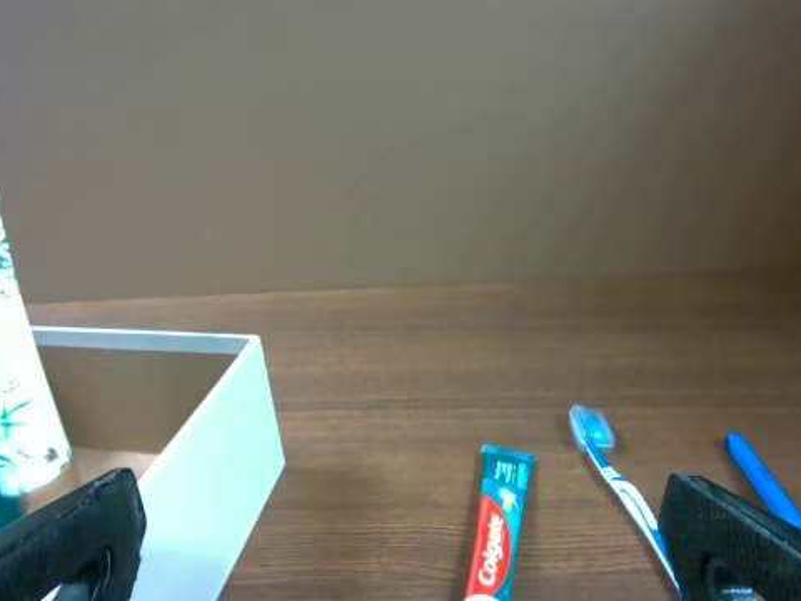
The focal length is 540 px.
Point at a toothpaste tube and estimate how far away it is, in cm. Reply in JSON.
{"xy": [508, 464], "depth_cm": 35.0}
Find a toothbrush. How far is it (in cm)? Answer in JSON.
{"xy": [593, 433], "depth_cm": 37.2}
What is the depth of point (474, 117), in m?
0.550
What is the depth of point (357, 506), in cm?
33.5
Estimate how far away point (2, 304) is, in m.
0.292
